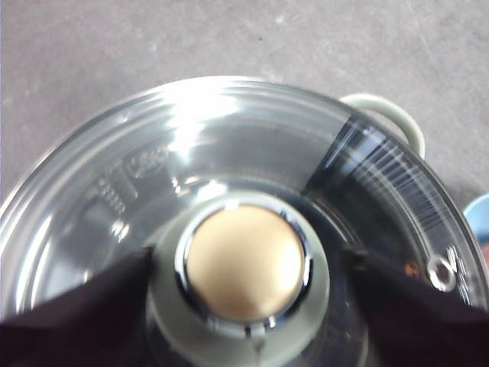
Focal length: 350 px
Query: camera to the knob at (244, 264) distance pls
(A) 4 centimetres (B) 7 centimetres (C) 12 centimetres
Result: (C) 12 centimetres
